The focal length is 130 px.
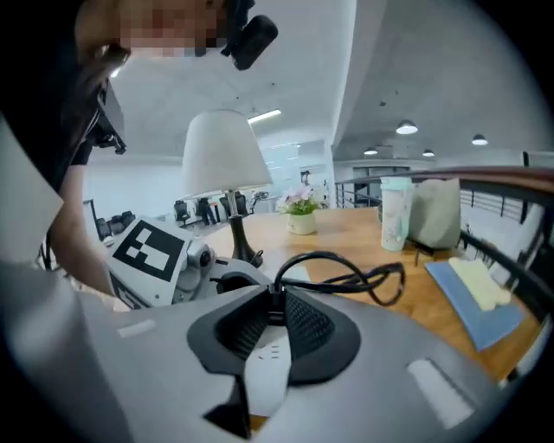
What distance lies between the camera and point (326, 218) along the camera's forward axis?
2.153ft

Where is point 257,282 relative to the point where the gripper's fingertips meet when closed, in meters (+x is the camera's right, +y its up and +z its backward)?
(-0.017, -0.023, -0.046)

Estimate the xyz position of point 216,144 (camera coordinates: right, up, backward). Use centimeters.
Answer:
(-10.2, 12.9, -19.1)

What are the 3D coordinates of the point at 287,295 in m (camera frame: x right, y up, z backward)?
(0.008, -0.058, -0.095)

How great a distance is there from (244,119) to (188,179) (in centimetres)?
15.9

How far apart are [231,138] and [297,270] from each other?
0.30 meters

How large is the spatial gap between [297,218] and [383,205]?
11.39 inches

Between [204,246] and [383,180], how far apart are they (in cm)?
40.9

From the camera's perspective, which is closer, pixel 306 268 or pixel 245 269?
pixel 245 269

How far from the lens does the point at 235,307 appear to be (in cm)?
6.5

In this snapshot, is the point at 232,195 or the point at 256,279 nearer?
the point at 256,279

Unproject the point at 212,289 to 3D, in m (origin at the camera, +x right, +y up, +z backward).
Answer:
(-0.069, -0.072, -0.122)

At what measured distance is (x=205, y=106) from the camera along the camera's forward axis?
2621 millimetres

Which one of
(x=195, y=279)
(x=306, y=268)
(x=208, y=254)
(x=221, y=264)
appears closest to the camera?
(x=195, y=279)

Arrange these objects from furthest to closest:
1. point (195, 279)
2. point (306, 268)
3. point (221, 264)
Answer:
1. point (306, 268)
2. point (221, 264)
3. point (195, 279)

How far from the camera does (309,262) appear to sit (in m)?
0.31

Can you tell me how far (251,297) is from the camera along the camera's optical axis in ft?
0.27

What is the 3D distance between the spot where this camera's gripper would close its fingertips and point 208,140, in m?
0.24

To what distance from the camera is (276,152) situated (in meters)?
3.86

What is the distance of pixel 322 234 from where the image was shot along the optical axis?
1.552ft

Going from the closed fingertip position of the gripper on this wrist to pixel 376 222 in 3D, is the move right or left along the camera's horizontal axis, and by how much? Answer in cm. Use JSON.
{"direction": "right", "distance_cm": 44.0}

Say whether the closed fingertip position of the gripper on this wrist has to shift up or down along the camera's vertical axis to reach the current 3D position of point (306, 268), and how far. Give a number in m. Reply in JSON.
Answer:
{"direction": "down", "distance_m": 0.057}

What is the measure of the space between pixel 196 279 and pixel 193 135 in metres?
0.24

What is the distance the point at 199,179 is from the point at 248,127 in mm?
140

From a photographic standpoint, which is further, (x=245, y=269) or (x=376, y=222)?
(x=376, y=222)

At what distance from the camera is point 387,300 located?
6.29 inches

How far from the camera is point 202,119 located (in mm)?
188
